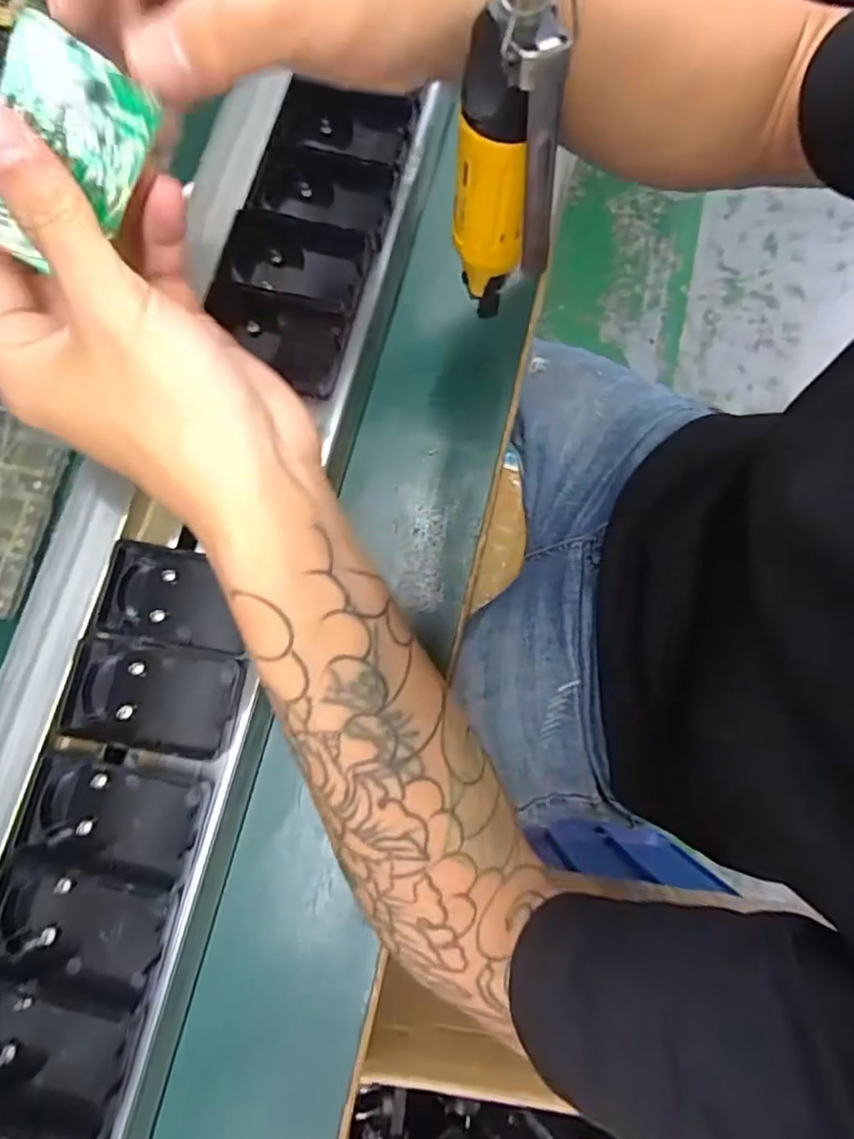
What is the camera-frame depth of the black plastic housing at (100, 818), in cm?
26.2
